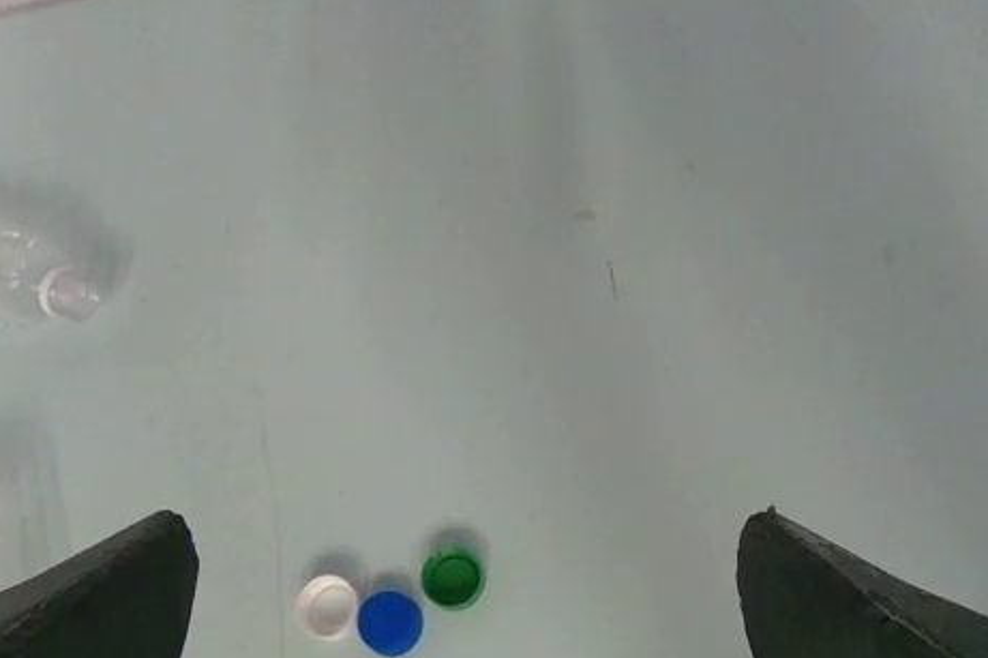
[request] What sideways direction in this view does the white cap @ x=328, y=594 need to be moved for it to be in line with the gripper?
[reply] right
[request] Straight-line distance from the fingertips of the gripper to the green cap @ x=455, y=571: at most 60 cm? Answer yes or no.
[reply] yes
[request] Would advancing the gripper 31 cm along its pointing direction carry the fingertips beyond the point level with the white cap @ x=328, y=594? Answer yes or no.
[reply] yes
